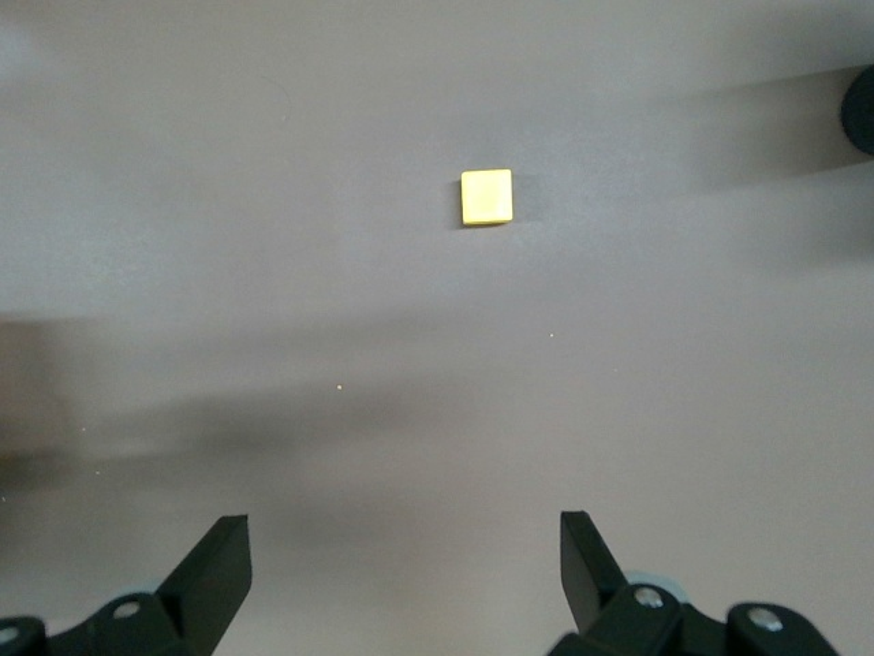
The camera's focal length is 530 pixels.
The breadth of the block is about 5.2cm.
